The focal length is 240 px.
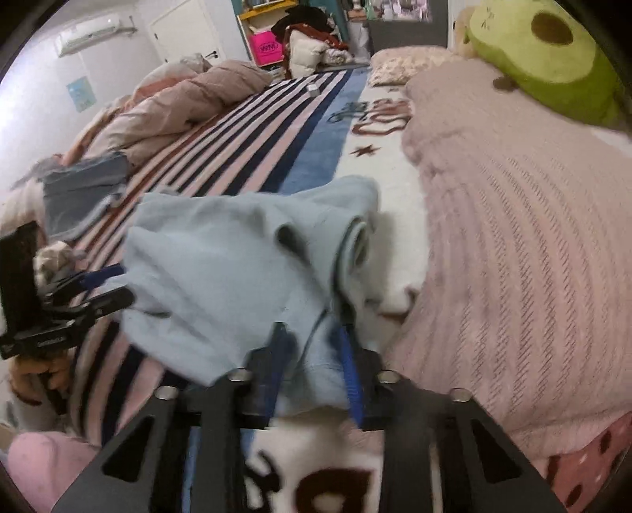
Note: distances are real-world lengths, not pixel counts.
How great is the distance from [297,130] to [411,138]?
0.777 feet

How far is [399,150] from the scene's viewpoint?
273 millimetres

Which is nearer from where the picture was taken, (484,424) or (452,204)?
(484,424)

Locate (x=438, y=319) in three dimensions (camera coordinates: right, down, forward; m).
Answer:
(0.071, 0.028, 0.117)

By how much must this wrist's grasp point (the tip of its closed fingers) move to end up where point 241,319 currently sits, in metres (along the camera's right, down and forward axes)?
(-0.040, -0.007, 0.005)

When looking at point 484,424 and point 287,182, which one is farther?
point 287,182

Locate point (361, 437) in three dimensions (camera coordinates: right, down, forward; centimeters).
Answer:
(2.7, 8.7, 10.2)

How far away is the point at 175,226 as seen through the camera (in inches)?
7.96

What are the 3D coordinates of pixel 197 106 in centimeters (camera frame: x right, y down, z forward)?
(-38.6, -56.1, 64.1)

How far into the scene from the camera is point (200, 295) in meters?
0.148

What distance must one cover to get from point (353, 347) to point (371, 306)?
7.1 cm

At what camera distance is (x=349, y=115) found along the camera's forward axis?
1.321 feet

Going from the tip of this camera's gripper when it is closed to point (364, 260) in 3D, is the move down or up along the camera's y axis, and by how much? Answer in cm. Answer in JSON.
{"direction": "up", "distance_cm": 4.1}

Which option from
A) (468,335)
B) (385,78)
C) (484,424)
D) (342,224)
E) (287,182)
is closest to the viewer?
(484,424)

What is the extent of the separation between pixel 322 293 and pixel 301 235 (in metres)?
0.034

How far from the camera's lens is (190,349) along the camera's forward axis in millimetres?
146

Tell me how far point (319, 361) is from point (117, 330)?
23.7 cm

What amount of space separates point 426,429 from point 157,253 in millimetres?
216

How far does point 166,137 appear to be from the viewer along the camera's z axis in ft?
2.104

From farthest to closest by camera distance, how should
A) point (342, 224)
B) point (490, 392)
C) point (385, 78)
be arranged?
1. point (385, 78)
2. point (342, 224)
3. point (490, 392)

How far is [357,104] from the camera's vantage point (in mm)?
440

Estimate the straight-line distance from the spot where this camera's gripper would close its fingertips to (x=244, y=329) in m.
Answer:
0.037

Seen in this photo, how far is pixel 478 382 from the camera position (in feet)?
0.253

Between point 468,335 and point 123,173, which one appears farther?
point 123,173

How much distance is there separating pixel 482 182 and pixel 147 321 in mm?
269

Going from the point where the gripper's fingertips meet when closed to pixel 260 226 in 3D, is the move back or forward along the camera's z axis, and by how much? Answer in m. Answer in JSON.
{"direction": "forward", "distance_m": 0.028}

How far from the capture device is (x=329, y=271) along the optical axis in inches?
4.65
